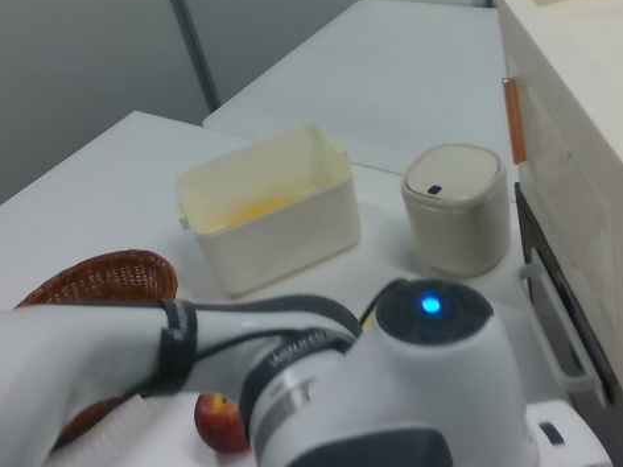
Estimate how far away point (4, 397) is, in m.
0.399
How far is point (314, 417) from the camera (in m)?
0.475
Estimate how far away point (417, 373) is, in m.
0.463
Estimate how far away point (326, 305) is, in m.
0.590
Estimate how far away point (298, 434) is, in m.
0.472
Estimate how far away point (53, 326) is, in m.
0.461
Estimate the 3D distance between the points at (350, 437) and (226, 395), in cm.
13.6
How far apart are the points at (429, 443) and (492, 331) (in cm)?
7.5
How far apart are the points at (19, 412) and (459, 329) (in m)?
0.243
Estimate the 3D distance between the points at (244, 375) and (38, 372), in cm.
16.4
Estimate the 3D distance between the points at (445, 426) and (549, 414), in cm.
13.8
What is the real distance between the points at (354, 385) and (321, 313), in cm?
10.4
